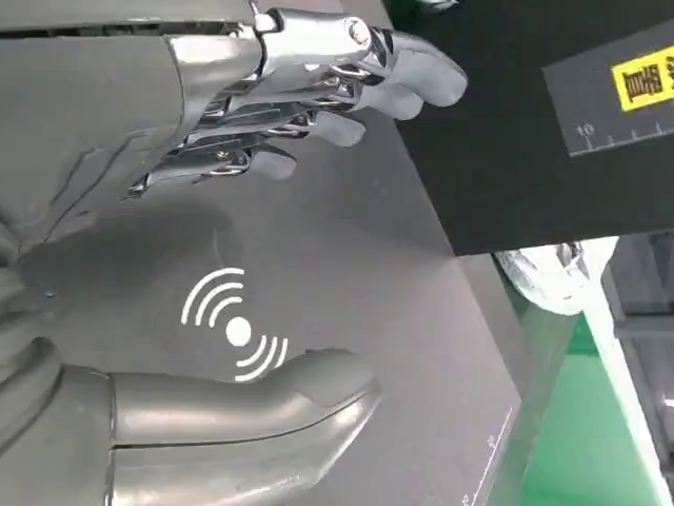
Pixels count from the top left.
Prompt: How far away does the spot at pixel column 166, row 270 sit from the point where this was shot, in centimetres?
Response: The distance from the camera to the spot at pixel column 166, row 270 is 18.3 centimetres.

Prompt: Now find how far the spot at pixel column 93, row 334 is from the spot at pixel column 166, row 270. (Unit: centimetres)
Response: The straight-line distance between the spot at pixel column 166, row 270 and the spot at pixel column 93, row 334 is 3.7 centimetres.

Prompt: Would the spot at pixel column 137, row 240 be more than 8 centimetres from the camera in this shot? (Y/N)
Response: Y.

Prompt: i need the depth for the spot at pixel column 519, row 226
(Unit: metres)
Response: In this image, the depth of the spot at pixel column 519, row 226 is roughly 0.302 metres.

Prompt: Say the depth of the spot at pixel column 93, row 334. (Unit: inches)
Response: The camera is separated from the spot at pixel column 93, row 334 by 6.3 inches.

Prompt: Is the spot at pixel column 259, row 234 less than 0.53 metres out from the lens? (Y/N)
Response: Y.

